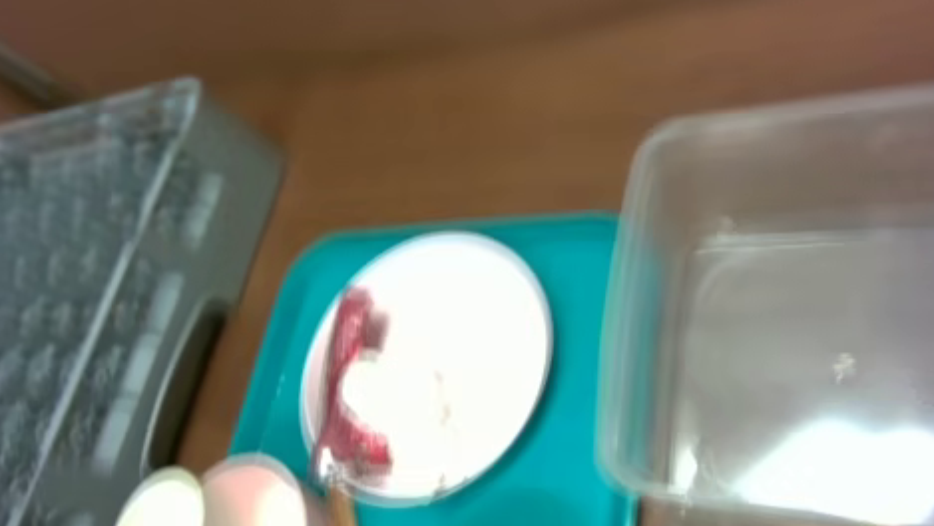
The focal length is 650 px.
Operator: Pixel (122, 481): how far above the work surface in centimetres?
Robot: 4.2cm
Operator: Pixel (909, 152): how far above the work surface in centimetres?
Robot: 6.8cm
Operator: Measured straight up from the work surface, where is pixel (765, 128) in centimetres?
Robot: 10.1cm
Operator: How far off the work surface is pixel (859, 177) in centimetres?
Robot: 4.9cm
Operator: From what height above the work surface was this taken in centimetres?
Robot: 36.5cm
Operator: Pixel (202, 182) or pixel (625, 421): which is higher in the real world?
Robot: pixel (625, 421)
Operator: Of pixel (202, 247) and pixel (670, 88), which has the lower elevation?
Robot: pixel (670, 88)
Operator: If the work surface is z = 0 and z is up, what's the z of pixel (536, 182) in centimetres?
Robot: 0.0cm
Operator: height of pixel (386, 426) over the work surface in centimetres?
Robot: 1.7cm
